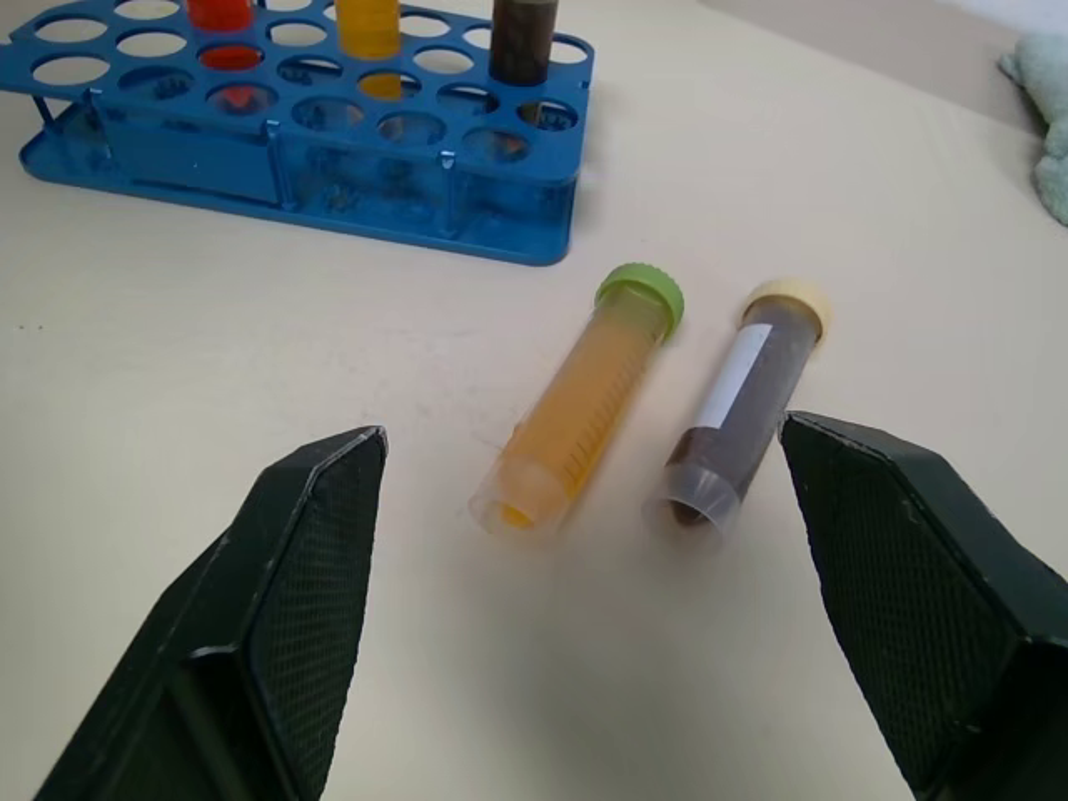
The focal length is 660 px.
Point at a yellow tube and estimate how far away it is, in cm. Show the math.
Pixel: (543, 468)
Opposite edges: (549, 385), (616, 426)
Apparent size = √((616 − 549)² + (426 − 385)²) = 79 px
Physical size ≈ 2.6 cm
Distance = focal length × physical size ÷ apparent size = 660 × 2.6 ÷ 79 = 21.7 cm
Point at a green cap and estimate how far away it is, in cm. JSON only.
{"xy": [643, 276], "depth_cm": 24.8}
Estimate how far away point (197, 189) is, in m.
0.278
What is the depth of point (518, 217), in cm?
29.4
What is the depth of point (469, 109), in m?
0.293
